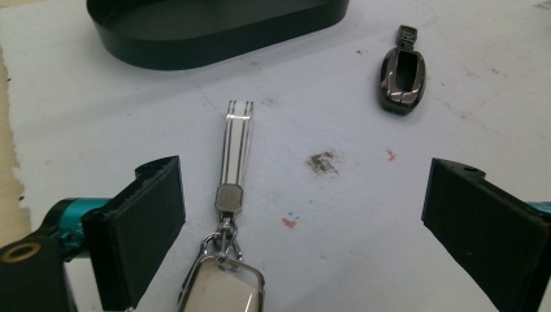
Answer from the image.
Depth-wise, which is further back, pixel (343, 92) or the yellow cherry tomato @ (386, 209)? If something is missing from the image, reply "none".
none
What distance separates pixel (27, 30) from the camera?
Around 11.0 inches.
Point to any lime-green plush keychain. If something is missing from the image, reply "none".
none
